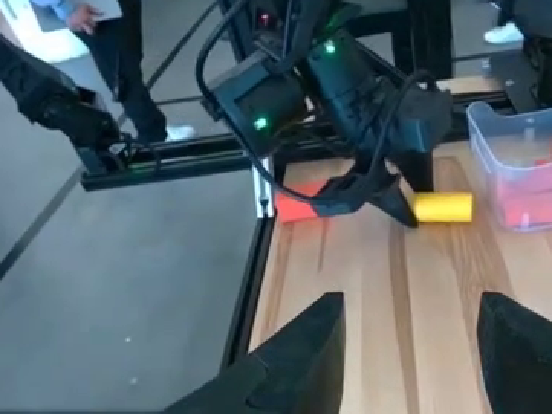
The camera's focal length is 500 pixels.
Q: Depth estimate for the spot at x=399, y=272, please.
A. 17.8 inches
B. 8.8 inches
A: A
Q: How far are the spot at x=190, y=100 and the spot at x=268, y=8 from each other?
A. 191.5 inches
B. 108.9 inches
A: B
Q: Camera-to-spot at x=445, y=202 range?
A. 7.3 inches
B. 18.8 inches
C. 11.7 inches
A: B
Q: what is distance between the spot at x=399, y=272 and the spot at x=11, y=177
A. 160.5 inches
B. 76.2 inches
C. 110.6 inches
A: C
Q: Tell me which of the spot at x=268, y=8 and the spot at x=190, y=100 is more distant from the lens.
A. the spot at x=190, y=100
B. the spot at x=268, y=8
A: A
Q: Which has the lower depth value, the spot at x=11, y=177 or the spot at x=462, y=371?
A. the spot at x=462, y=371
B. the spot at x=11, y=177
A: A
